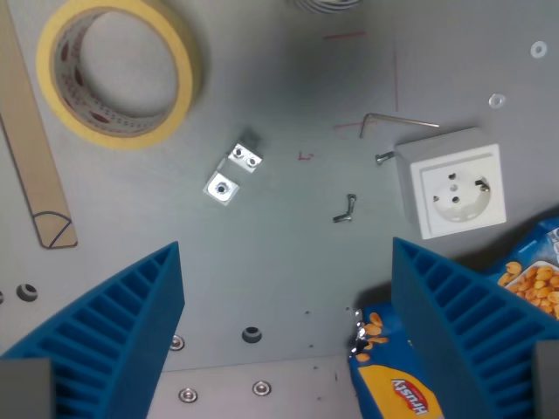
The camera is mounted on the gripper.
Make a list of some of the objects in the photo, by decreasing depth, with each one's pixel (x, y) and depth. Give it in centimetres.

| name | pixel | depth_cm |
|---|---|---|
| small metal screw | [186, 395] | 50.3 |
| small metal screw | [263, 388] | 50.1 |
| small metal screw | [177, 344] | 48.4 |
| blue snack bag | [389, 380] | 45.8 |
| blue snack bag | [530, 271] | 42.6 |
| small metal screw | [380, 159] | 41.5 |
| wooden strip | [23, 124] | 40.3 |
| metal bracket | [232, 170] | 39.8 |
| white power socket | [452, 183] | 38.6 |
| yellow masking tape roll | [61, 82] | 35.4 |

